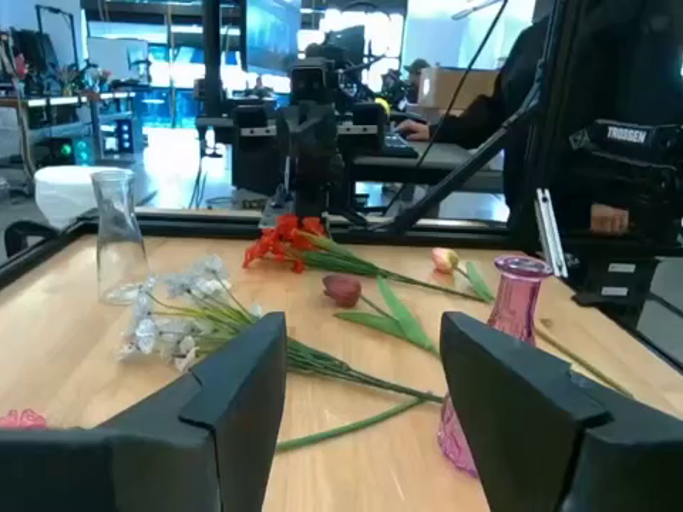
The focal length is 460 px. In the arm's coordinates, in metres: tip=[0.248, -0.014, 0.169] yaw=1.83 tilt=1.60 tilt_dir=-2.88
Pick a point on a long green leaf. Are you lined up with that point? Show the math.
Long green leaf: pixel (411, 327)
Going straight down, the gripper lands: below the picture
Gap right in the picture ≈ 0.094 m
Gap up in the picture ≈ 0.362 m
Picture right, in the arm's axes = (cos(yaw), sin(yaw)) = (cos(1.83), sin(1.83)) = (-0.256, 0.967)
Picture up, in the arm's axes = (-sin(yaw), cos(yaw)) = (-0.967, -0.256)
Move = gap right × picture right + gap up × picture up = 0.094 × (-0.256, 0.967) + 0.362 × (-0.967, -0.256) = (-0.374, -0.002) m
New position = tip + move = (0.248, -0.014) + (-0.374, -0.002) = (-0.126, -0.016) m
Length of the move = √((-0.374)² + (-0.002)²) = 0.374 m
Lined up (within 0.02 m)? 0.374 ≥ 0.02, so no
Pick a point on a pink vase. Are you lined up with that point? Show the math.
Pink vase: pixel (525, 270)
Going straight down, the gripper lands: below the picture
Gap right in the picture ≈ 0.109 m
Gap up in the picture ≈ 0.153 m
Picture right, in the arm's axes = (cos(yaw), sin(yaw)) = (cos(1.83), sin(1.83)) = (-0.256, 0.967)
Picture up, in the arm's axes = (-sin(yaw), cos(yaw)) = (-0.967, -0.256)
Move = gap right × picture right + gap up × picture up = 0.109 × (-0.256, 0.967) + 0.153 × (-0.967, -0.256) = (-0.176, 0.066) m
New position = tip + move = (0.248, -0.014) + (-0.176, 0.066) = (0.072, 0.052) m
Length of the move = √((-0.176)² + 0.066²) = 0.188 m
Lined up (within 0.02 m)? 0.188 ≥ 0.02, so no
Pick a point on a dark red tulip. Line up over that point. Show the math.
Dark red tulip: pixel (342, 285)
Going straight down, the gripper lands: below the picture
Gap right in the picture ≈ 0.018 m
Gap up in the picture ≈ 0.417 m
Picture right, in the arm's axes = (cos(yaw), sin(yaw)) = (cos(1.83), sin(1.83)) = (-0.256, 0.967)
Picture up, in the arm's axes = (-sin(yaw), cos(yaw)) = (-0.967, -0.256)
Move = gap right × picture right + gap up × picture up = 0.018 × (-0.256, 0.967) + 0.417 × (-0.967, -0.256) = (-0.408, -0.089) m
New position = tip + move = (0.248, -0.014) + (-0.408, -0.089) = (-0.160, -0.103) m
Length of the move = √((-0.408)² + (-0.089)²) = 0.418 m
Lined up before the move (within 0.02 m)? 0.418 ≥ 0.02, so no
